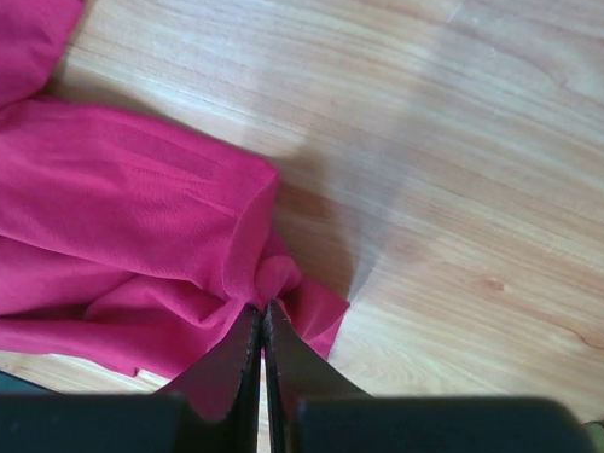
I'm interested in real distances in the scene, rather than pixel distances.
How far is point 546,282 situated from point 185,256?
16.5cm

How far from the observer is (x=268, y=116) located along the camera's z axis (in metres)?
0.191

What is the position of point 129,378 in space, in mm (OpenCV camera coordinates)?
(-127, 112, 332)

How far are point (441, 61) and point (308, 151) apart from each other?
0.061 m

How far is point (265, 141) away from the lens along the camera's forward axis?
19.8 cm

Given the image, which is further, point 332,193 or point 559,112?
point 332,193

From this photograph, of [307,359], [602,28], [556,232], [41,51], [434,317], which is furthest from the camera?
[434,317]

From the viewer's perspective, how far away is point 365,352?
0.268 meters

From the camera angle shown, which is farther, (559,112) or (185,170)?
(185,170)

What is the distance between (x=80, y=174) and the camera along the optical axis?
20.7cm

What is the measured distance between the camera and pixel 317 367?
0.089 meters

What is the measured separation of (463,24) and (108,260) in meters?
0.179

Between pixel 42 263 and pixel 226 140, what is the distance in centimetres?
12.1

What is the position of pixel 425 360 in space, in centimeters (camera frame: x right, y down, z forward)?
(6.9, 7.5, 26.3)

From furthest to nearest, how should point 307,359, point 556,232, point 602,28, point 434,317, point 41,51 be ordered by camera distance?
point 434,317
point 556,232
point 41,51
point 602,28
point 307,359

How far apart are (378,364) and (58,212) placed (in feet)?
0.626

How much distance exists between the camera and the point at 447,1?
0.157 m

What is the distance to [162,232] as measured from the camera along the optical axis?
21.7 cm

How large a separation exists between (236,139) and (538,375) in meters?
0.200

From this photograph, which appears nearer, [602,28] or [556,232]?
[602,28]

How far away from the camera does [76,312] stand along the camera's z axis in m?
0.256

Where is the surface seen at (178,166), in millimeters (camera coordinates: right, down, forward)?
(-54, -26, 202)

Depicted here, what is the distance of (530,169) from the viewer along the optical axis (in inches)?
7.34
